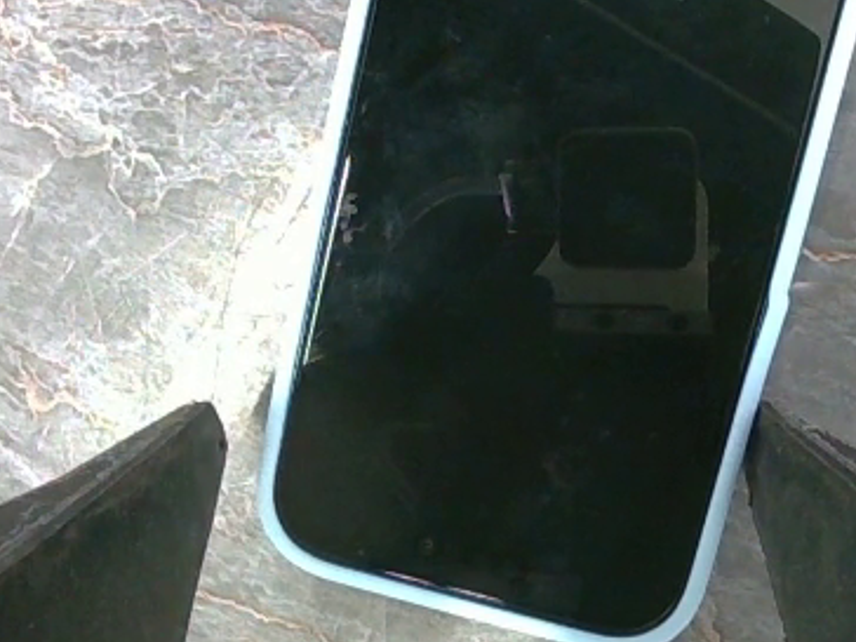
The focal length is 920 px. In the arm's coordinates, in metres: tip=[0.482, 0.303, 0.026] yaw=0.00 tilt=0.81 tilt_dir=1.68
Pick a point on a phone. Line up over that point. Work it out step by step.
Phone: at (593, 184)
Where the gripper would land: (482, 428)
Offset right in the picture ≈ 0.018 m
Offset up in the picture ≈ 0.039 m
Picture right, in the arm's axes = (cos(yaw), sin(yaw)) = (cos(0.00), sin(0.00)) = (1.000, 0.000)
Picture up, in the arm's axes = (-sin(yaw), cos(yaw)) = (0.000, 1.000)
Move = offset right × picture right + offset up × picture up = 0.018 × (1.000, 0.000) + 0.039 × (0.000, 1.000) = (0.018, 0.039) m
New position = tip + move = (0.482, 0.303) + (0.018, 0.039) = (0.500, 0.342) m
Length of the move = √(0.018² + 0.039²) = 0.043 m
Lined up to begin with (within 0.02 m)? 0.043 ≥ 0.02, so no
